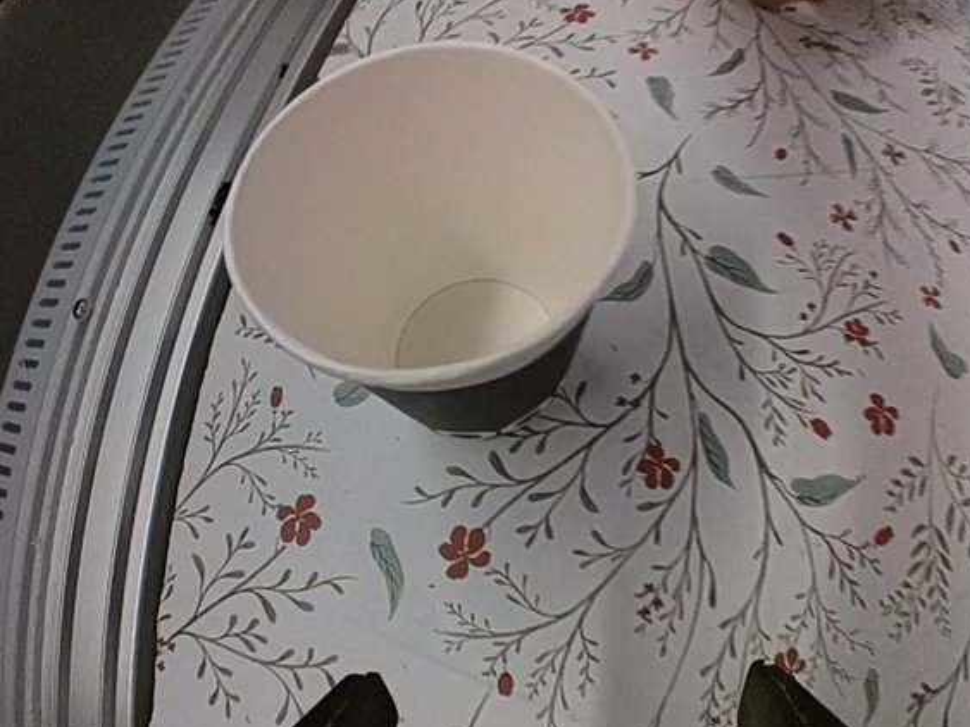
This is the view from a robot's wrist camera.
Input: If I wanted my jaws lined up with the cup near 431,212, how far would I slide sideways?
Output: Left by 38mm
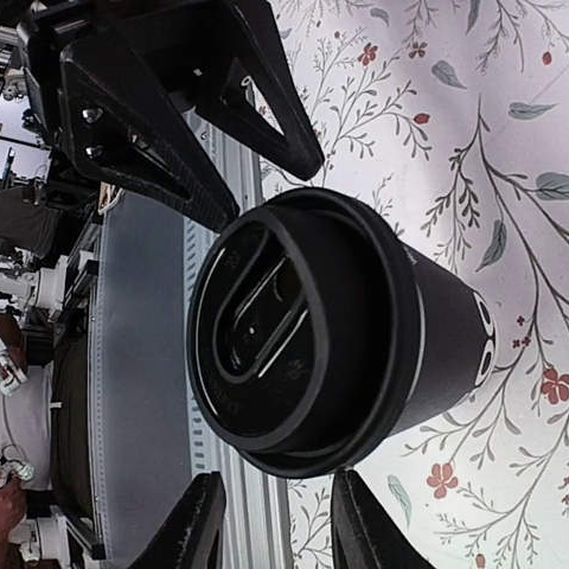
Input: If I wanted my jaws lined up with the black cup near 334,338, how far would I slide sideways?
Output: Right by 13mm
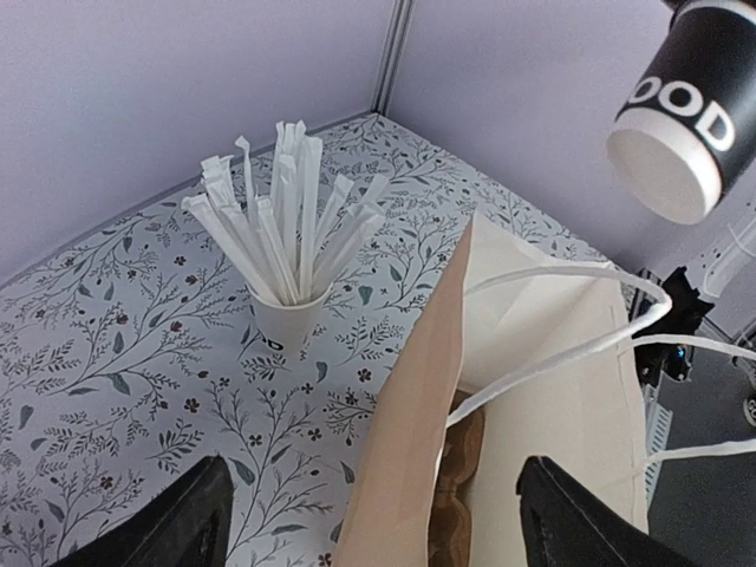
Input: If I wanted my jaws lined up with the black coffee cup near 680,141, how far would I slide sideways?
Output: Right by 128mm
